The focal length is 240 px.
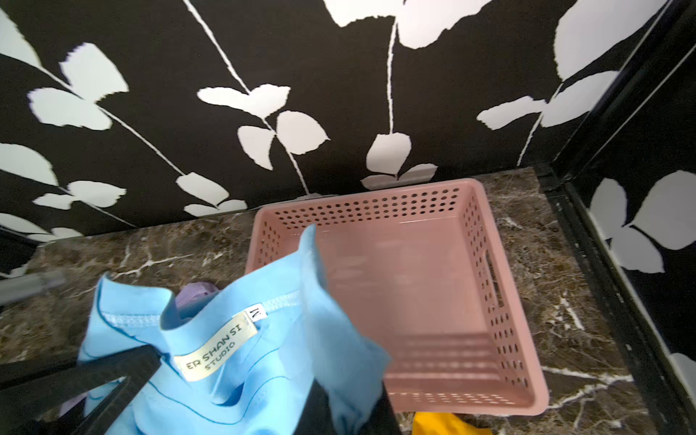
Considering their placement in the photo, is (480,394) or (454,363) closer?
(480,394)

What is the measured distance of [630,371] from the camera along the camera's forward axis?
28.4 centimetres

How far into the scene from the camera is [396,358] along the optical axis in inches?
13.03

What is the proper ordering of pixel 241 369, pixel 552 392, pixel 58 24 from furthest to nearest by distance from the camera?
pixel 552 392 > pixel 58 24 > pixel 241 369

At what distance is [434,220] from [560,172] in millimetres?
243

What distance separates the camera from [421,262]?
38.1cm

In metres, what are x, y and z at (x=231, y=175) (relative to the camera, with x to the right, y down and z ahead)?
(-0.206, -0.082, 0.446)

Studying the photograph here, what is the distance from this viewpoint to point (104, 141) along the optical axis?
372mm

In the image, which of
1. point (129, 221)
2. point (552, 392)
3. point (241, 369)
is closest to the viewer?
point (241, 369)

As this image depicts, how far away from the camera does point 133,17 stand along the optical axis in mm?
242

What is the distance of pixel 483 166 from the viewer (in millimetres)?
441

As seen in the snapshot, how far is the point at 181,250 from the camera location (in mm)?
497

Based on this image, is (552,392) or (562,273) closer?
(552,392)

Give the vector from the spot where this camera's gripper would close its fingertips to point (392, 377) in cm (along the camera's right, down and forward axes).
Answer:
(6.2, 13.9, 22.7)

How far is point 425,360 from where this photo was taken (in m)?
0.323

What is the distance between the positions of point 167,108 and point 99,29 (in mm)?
89

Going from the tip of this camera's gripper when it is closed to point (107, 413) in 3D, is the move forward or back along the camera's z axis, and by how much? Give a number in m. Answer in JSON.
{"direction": "forward", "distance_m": 0.023}

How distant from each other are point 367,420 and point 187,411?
5.19 inches

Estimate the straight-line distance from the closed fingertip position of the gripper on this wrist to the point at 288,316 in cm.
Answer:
7.4

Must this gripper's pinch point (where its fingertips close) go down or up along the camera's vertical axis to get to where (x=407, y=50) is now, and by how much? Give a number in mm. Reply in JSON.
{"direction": "up", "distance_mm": 229}

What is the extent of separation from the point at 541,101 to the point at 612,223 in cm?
21.4

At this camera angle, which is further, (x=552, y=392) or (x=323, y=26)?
(x=552, y=392)

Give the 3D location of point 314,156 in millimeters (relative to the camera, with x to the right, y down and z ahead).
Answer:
(-51, -105, 409)

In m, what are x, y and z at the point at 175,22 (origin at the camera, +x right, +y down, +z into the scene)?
(-0.170, -0.189, 0.245)

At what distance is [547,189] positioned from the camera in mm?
418

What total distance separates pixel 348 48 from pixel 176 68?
202 millimetres

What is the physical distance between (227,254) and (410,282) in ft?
1.121
